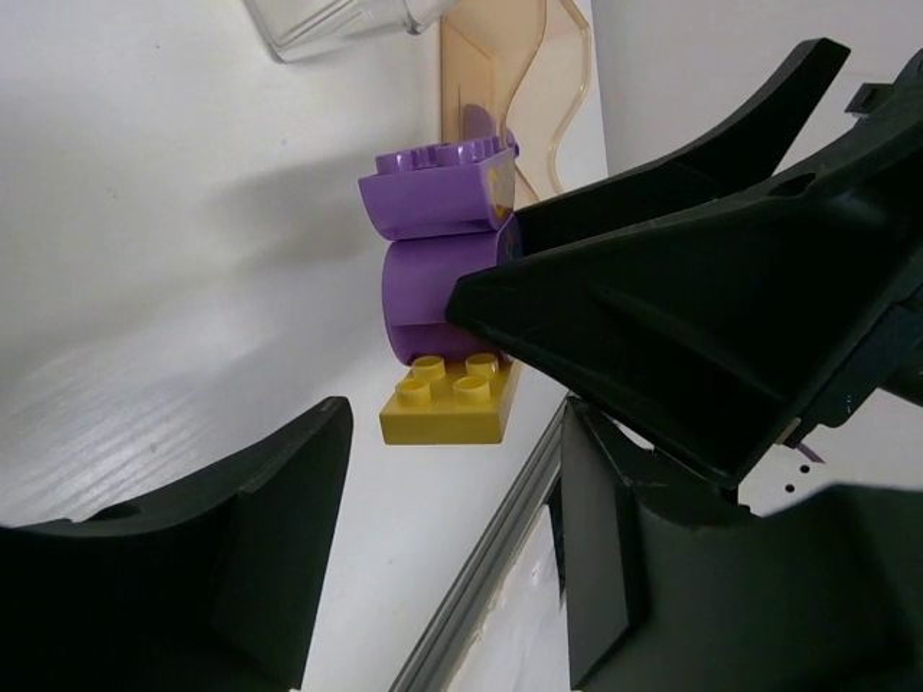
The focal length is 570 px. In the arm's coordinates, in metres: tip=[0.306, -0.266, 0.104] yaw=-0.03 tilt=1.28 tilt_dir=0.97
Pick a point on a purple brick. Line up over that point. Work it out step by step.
Purple brick: at (427, 188)
Going straight down, the gripper lands at: (438, 414)
Offset right in the image ≈ -0.011 m
Offset up in the image ≈ 0.057 m
Image right, in the arm's axes = (cos(yaw), sin(yaw)) = (cos(-0.03), sin(-0.03)) = (1.000, -0.030)
Image up, in the arm's axes = (-sin(yaw), cos(yaw)) = (0.030, 1.000)
Move = offset right × image right + offset up × image up = -0.011 × (1.000, -0.030) + 0.057 × (0.030, 1.000) = (-0.009, 0.057) m
Target = tip + move = (0.306, -0.266) + (-0.009, 0.057) = (0.297, -0.209) m
Length of the move = √((-0.009)² + 0.057²) = 0.058 m
Lined up to begin with (within 0.02 m)? 0.058 ≥ 0.02, so no
